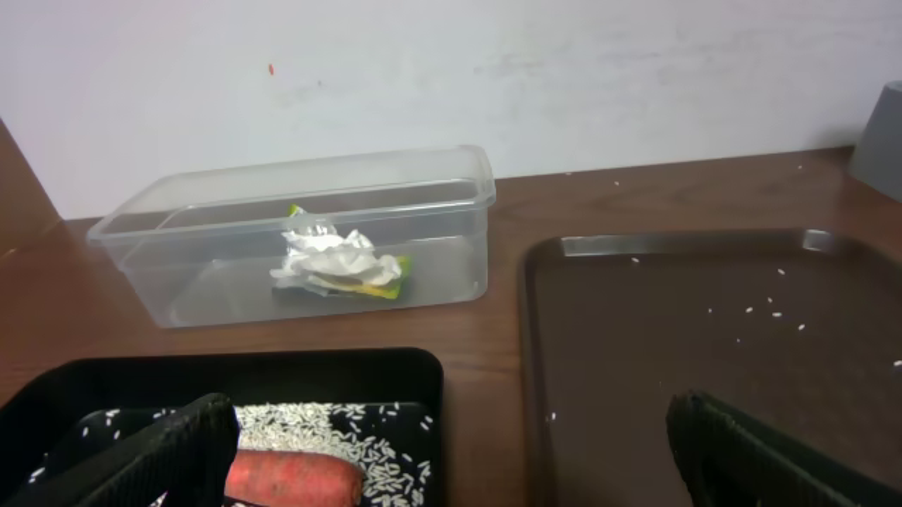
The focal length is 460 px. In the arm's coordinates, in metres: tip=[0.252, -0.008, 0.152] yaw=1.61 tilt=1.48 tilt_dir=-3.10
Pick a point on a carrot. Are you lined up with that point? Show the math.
Carrot: pixel (276, 479)
Going straight down, the gripper lands: below the picture
Error right in the picture ≈ -0.100 m
Error up in the picture ≈ 0.077 m
Picture right, in the arm's axes = (cos(yaw), sin(yaw)) = (cos(1.61), sin(1.61)) = (-0.039, 0.999)
Picture up, in the arm's axes = (-sin(yaw), cos(yaw)) = (-0.999, -0.039)
Move = error right × picture right + error up × picture up = -0.100 × (-0.039, 0.999) + 0.077 × (-0.999, -0.039) = (-0.073, -0.103) m
Goal = tip + move = (0.252, -0.008) + (-0.073, -0.103) = (0.179, -0.111) m
Length of the move = √((-0.073)² + (-0.103)²) = 0.126 m
Lined up (within 0.02 m)? 0.126 ≥ 0.02, so no
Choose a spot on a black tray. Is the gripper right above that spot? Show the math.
Black tray: pixel (377, 378)
Going straight down, the gripper lands: below the picture
Error right in the picture ≈ -0.060 m
Error up in the picture ≈ 0.153 m
Picture right, in the arm's axes = (cos(yaw), sin(yaw)) = (cos(1.61), sin(1.61)) = (-0.039, 0.999)
Picture up, in the arm's axes = (-sin(yaw), cos(yaw)) = (-0.999, -0.039)
Move = error right × picture right + error up × picture up = -0.060 × (-0.039, 0.999) + 0.153 × (-0.999, -0.039) = (-0.151, -0.066) m
Goal = tip + move = (0.252, -0.008) + (-0.151, -0.066) = (0.101, -0.074) m
Length of the move = √((-0.151)² + (-0.066)²) = 0.165 m
Lined up (within 0.02 m)? 0.165 ≥ 0.02, so no
